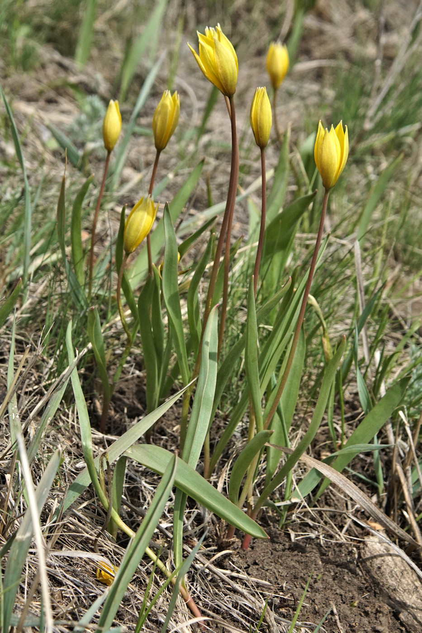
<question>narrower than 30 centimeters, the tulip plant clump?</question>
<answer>Yes.</answer>
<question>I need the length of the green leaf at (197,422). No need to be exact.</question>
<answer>12 centimeters.</answer>
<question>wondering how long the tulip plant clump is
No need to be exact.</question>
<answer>29 centimeters.</answer>
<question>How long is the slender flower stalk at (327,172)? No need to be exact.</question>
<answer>19 centimeters.</answer>
